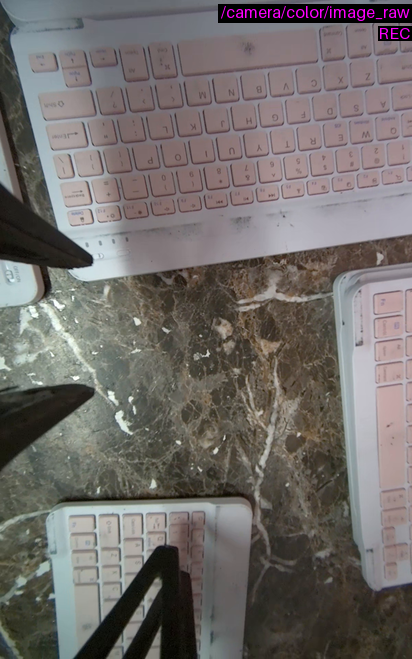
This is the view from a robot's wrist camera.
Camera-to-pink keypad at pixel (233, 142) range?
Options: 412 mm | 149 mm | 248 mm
149 mm
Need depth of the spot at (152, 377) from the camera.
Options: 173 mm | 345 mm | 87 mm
173 mm
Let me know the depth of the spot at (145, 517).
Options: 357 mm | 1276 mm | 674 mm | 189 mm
189 mm
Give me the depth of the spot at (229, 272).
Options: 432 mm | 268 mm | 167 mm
167 mm
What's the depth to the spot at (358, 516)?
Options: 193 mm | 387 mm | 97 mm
193 mm
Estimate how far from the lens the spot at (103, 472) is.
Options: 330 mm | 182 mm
182 mm
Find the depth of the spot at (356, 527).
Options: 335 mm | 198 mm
198 mm
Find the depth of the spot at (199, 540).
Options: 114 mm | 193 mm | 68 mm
193 mm
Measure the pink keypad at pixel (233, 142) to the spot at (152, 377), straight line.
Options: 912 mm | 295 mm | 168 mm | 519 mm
168 mm
